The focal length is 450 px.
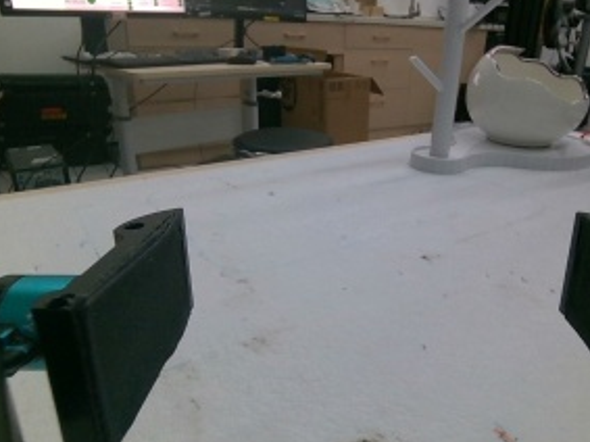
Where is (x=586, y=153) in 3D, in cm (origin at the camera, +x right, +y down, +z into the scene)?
(32.9, -7.6, 48.0)

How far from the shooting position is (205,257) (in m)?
0.288

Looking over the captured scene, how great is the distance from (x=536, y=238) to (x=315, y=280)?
0.624 feet

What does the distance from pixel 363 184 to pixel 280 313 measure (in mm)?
242

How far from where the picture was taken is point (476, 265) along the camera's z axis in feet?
0.936

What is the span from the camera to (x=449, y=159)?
45.6 cm

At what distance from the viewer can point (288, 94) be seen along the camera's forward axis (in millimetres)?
2136

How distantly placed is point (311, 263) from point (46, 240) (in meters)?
0.175

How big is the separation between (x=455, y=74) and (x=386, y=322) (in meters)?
0.302

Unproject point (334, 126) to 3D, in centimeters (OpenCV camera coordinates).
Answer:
(18.6, -43.7, 206.1)

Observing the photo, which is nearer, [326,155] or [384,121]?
[326,155]

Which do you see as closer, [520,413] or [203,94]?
[520,413]

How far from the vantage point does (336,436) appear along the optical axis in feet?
0.512

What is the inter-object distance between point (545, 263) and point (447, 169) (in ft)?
0.618

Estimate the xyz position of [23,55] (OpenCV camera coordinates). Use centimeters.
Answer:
(-114.3, -70.4, 197.5)

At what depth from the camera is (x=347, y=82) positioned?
2026 millimetres

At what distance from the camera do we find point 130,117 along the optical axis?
1659 mm

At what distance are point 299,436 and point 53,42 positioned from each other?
2288 mm

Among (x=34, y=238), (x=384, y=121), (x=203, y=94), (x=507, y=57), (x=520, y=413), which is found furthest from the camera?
(x=384, y=121)

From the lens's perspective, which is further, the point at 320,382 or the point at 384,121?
the point at 384,121

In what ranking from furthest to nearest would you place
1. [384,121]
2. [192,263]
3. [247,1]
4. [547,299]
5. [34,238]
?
1. [384,121]
2. [247,1]
3. [34,238]
4. [192,263]
5. [547,299]

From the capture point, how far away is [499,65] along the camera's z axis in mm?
487

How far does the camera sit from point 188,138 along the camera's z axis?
185.9cm
